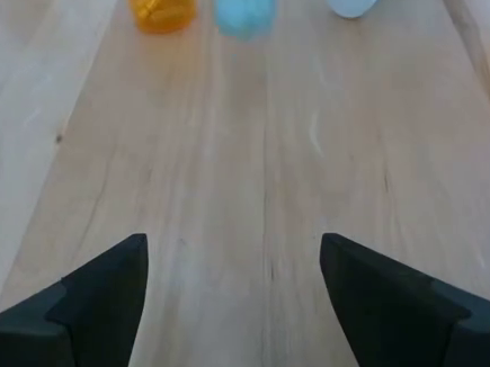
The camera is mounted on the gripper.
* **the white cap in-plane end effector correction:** Right: 6.5 centimetres; up: 8.3 centimetres.
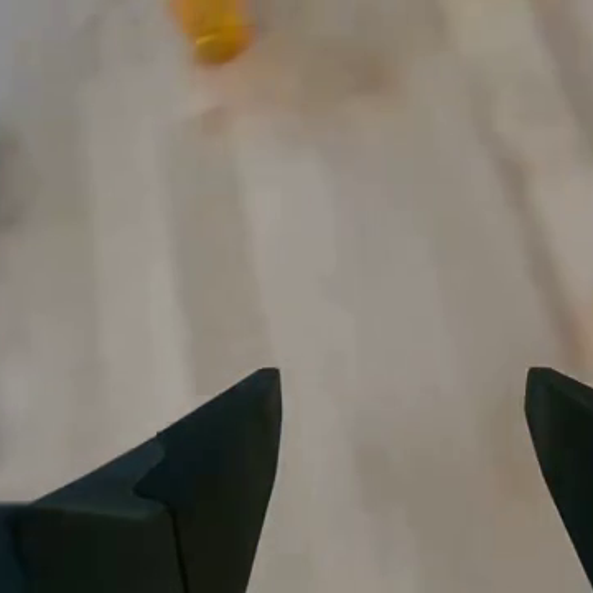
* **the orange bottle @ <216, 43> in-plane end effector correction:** Left: 9.8 centimetres; up: 9.3 centimetres.
